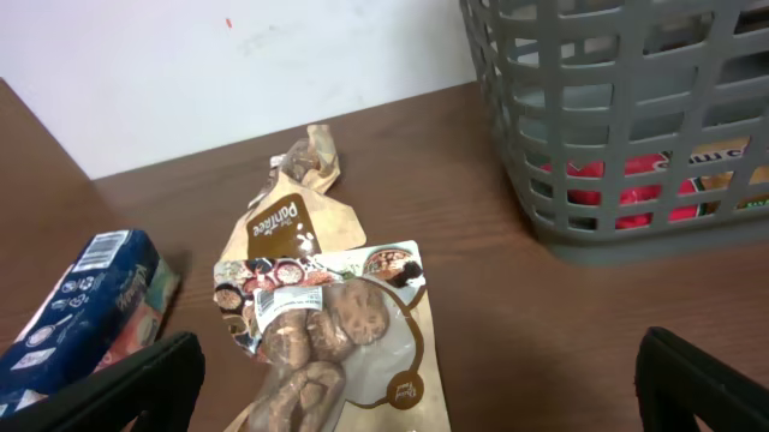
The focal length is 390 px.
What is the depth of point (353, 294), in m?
0.276
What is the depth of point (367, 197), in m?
0.431
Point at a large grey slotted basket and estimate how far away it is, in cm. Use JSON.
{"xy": [620, 79], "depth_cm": 17.2}
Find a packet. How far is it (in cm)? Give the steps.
Position in the image: (327, 312)
Endpoints: (247, 352), (432, 335)
Apparent size = √((432 − 247)² + (352 − 335)²) = 186 px
True size ≈ 12.6 cm
Depth = focal length × true size / apparent size = 390 × 12.6 / 186 = 26.4 cm
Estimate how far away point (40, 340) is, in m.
0.272
